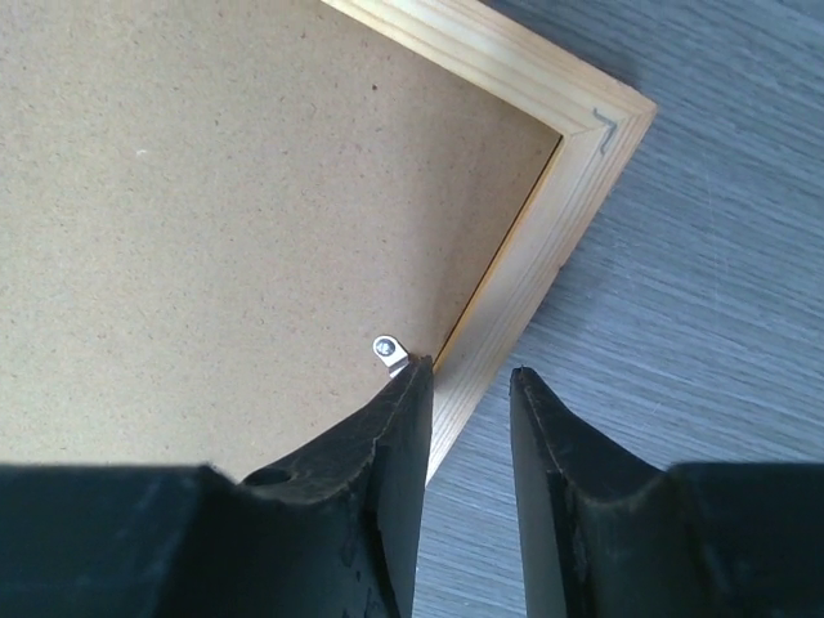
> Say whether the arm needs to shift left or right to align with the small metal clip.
left
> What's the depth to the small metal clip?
approx. 17 cm
